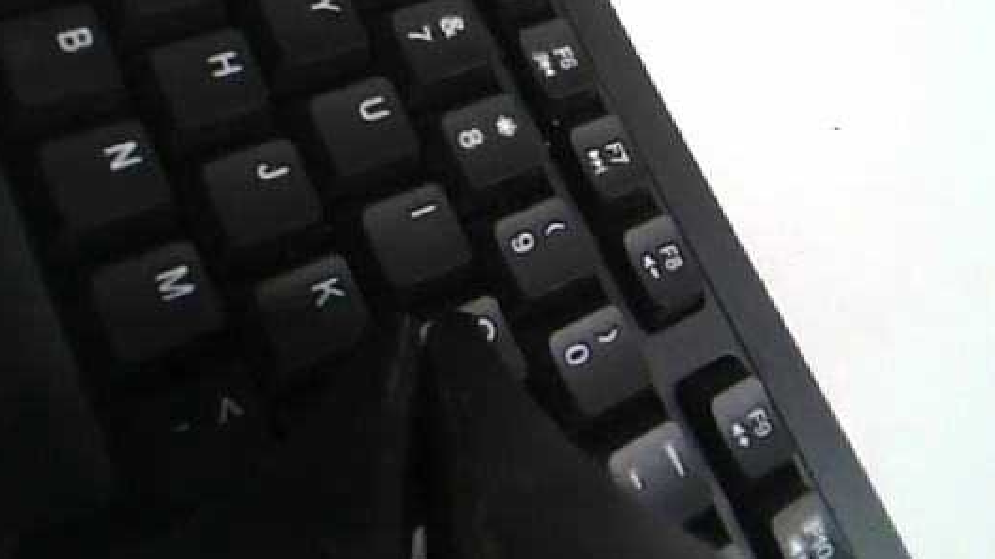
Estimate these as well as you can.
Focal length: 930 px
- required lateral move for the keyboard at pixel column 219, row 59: Left.
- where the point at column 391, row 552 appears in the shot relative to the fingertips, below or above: Below.
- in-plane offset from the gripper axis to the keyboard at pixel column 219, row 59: Left 3.0cm; up 4.0cm.
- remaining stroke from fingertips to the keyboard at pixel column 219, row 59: 3.6cm.
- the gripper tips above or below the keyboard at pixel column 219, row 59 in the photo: Below.
